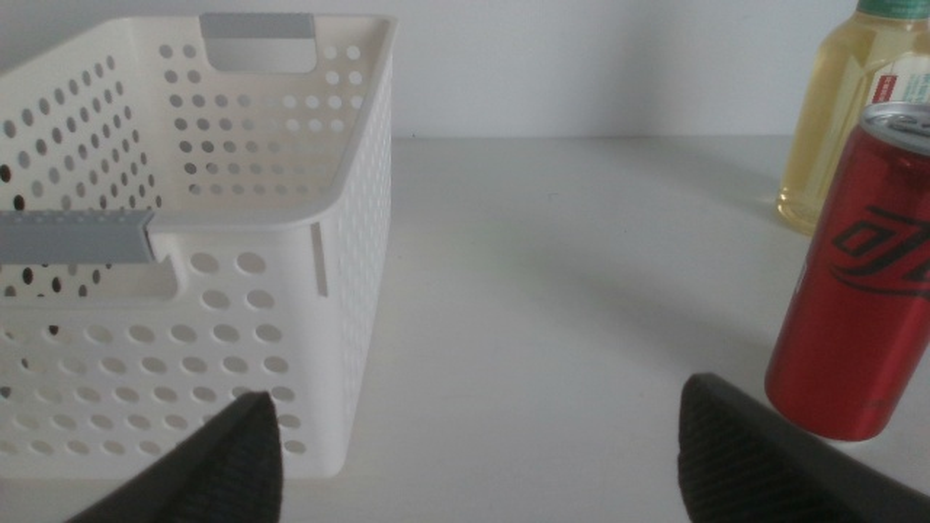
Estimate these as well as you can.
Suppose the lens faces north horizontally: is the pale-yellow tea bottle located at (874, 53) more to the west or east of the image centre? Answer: East.
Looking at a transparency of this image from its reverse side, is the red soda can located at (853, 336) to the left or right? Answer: Left.
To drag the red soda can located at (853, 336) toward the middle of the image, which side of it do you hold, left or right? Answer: Left.
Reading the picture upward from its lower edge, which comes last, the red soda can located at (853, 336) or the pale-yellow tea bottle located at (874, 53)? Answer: The pale-yellow tea bottle.
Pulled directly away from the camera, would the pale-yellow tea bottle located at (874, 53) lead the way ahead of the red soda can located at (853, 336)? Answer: Yes.
